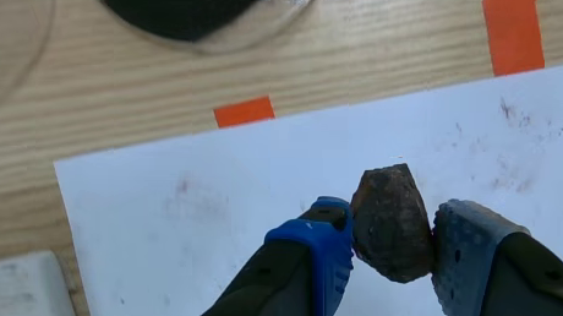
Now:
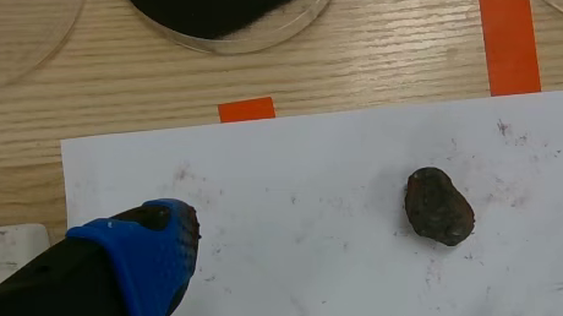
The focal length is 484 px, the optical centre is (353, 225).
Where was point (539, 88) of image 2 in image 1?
[542, 64]
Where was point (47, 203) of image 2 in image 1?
[50, 227]
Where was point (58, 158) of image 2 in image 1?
[53, 180]
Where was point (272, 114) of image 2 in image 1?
[271, 114]
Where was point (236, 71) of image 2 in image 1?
[228, 71]
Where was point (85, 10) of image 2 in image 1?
[57, 16]
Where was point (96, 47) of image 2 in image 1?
[75, 56]
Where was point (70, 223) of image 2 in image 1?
[78, 245]
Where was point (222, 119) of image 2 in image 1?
[219, 124]
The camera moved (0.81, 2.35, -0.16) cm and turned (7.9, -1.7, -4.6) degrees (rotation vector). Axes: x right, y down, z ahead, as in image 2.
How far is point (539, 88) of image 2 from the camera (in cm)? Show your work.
Same point in image 1: (542, 64)
Lens distortion: small
With the camera's turn undone = (542, 64) rotated by (-7.9, 1.7, 4.6) degrees = (562, 149)
Parallax in y = 149 − 88 = 61 px
Pixels from centre = 149 − 225 = -76 px
Depth = (focal length × move down − pixels from centre × move ahead) ÷ parallax = (484 × 2.35 − (-76) × (-0.16)) ÷ 61 = (1137.4 − 12.16) ÷ 61 = 1125.24 ÷ 61 = 18.4 cm
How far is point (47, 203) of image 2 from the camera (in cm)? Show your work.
Same point in image 1: (50, 227)
Lens distortion: small
With the camera's turn undone = (50, 227) rotated by (-7.9, 1.7, 4.6) degrees = (66, 270)
Parallax in y = 270 − 203 = 67 px
Pixels from centre = 270 − 225 = 45 px
Depth = (focal length × move down − pixels from centre × move ahead) ÷ parallax = (484 × 2.35 − 45 × (-0.16)) ÷ 67 = (1137.4 − (-7.2)) ÷ 67 = 1144.6 ÷ 67 = 17.1 cm
